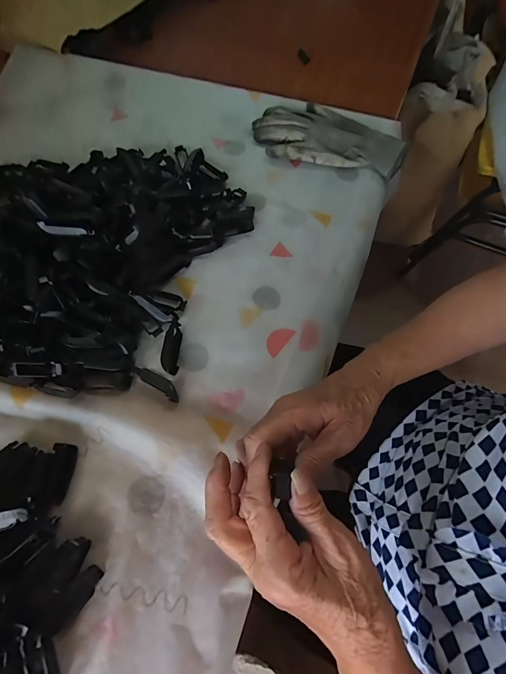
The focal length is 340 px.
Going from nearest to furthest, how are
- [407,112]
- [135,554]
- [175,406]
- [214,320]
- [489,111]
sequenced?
[135,554]
[175,406]
[214,320]
[407,112]
[489,111]

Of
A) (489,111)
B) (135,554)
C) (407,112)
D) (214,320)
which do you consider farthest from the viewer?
(489,111)

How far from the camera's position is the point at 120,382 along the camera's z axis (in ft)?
1.108

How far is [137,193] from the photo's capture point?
1.346 feet

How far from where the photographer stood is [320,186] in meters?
0.454

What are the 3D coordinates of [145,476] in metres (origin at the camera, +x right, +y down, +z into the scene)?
(-0.098, 0.127, 0.306)

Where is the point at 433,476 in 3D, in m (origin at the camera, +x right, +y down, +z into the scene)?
(0.169, 0.131, 0.313)

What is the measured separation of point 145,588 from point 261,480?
0.154 meters

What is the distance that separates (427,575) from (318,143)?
49.6cm

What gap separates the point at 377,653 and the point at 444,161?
971mm

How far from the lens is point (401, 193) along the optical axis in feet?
2.947

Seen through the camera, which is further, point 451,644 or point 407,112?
point 407,112

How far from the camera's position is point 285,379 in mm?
344

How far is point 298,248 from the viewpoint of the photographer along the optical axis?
41.6 cm

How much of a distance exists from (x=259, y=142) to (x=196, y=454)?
42.9 cm

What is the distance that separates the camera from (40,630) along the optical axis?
24.3 centimetres

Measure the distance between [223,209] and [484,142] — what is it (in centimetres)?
68.1

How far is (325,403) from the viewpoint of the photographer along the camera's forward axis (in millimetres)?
258

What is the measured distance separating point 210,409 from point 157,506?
9.6cm

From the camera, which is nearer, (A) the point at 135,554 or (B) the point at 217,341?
(A) the point at 135,554

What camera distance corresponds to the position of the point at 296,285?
1.294 feet

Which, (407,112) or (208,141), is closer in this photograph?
(208,141)

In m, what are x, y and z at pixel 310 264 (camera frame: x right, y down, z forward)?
(0.070, -0.088, 0.408)
